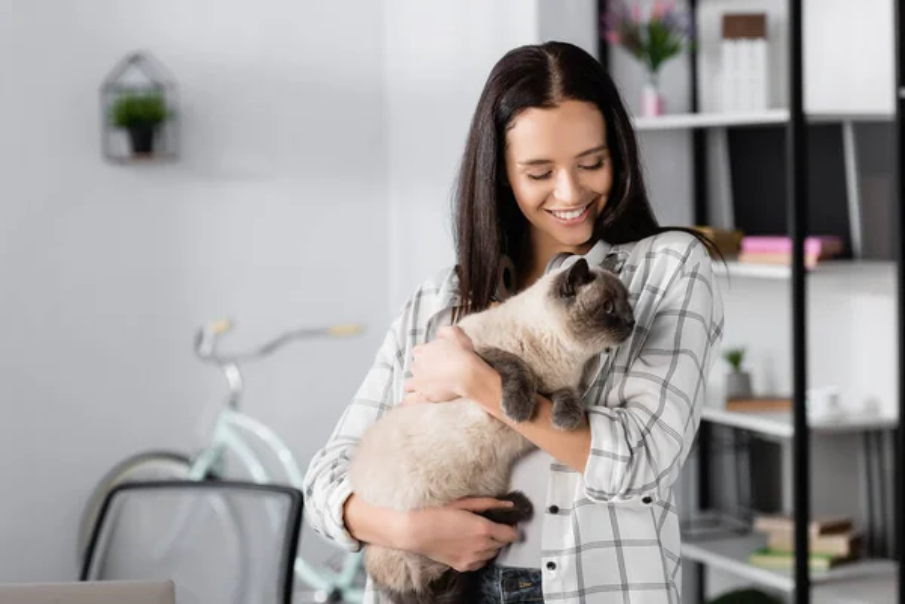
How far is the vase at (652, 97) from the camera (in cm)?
373.0
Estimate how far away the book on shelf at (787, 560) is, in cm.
333.8
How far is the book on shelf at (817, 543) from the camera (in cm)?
323.4
